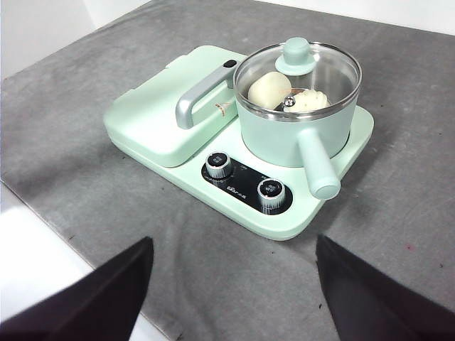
(1) Right or left? Which way must the ridged bun near (309,101) be moved for it to appear horizontally centred in the photo? Answer in JSON.
Solution: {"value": "left"}
(2) Which side should the gripper move toward to increase its distance from the flat griddle lid near (160,117)? Answer in JSON.
Solution: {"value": "right"}
(3) What displacement of the smooth bun near (269,89), in camera-frame left/right, up/down and forward/back, would make it coincide with the ridged bun near (309,101)? Measure in cm. No need to be exact. Positive means right and down and forward. Answer in JSON.
Solution: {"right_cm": 4, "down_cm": 2, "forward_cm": -3}
(4) Someone wants to drag the steamer near (295,106) to the flat griddle lid near (160,117). Do they drag it right or left in the picture? Answer in JSON.
Solution: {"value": "left"}
